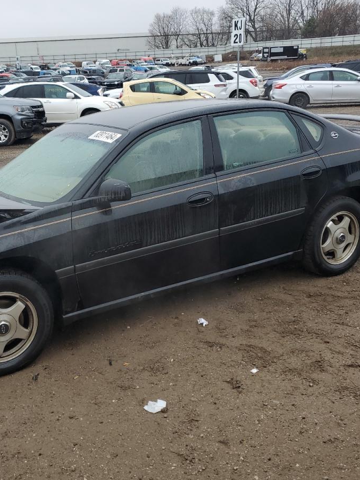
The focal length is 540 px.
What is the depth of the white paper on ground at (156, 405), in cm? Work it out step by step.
Edges: (144, 409), (167, 404)
Real span: about 14.0 cm
Span in pixels = sqrt((167 - 144)^2 + (409 - 404)^2) = 24 px
Distance = focal length * real span / span in pixels = 540 * 14.0 / 24 = 315.0 cm
